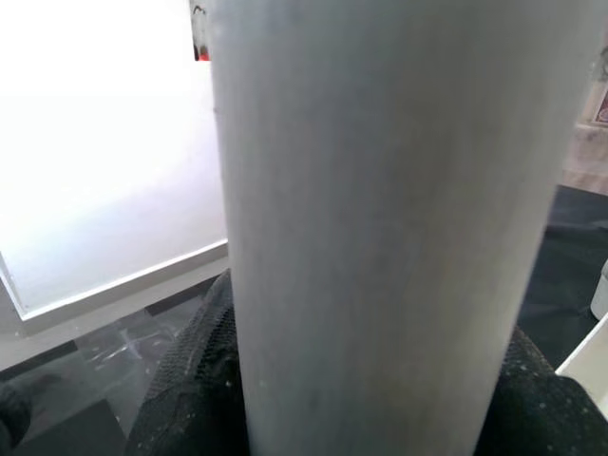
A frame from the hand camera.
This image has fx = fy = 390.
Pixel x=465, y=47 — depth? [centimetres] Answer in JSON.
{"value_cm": 3.9}
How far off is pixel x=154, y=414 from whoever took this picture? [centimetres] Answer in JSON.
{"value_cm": 5.5}
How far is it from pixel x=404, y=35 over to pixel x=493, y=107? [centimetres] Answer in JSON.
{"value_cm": 1.3}
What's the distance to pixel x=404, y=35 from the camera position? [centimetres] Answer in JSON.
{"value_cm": 3.9}
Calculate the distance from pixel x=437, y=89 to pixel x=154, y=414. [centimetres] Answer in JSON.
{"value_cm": 5.7}
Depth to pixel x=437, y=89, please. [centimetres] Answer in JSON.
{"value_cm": 4.1}
